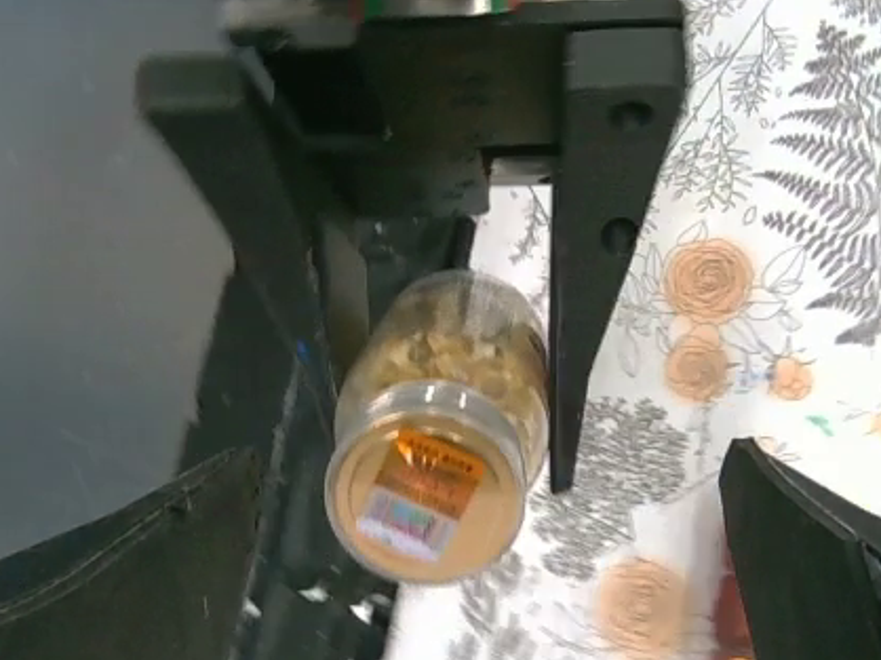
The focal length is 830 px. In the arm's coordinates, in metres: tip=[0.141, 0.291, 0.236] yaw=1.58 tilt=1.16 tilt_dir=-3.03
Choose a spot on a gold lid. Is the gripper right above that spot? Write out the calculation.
Gold lid: at (426, 505)
Going straight down, the gripper lands at: (505, 476)
Offset right in the image ≈ -0.016 m
Offset up in the image ≈ -0.005 m
Image right, in the arm's axes = (cos(yaw), sin(yaw)) = (cos(1.58), sin(1.58)) = (-0.009, 1.000)
Image up, in the arm's axes = (-sin(yaw), cos(yaw)) = (-1.000, -0.009)
Move = offset right × image right + offset up × image up = -0.016 × (-0.009, 1.000) + (-0.005) × (-1.000, -0.009) = (0.005, -0.016) m
Target = tip + move = (0.141, 0.291) + (0.005, -0.016) = (0.146, 0.275) m
Length of the move = √(0.005² + (-0.016)²) = 0.017 m
Lined up (within 0.02 m)? 0.017 < 0.02, so yes
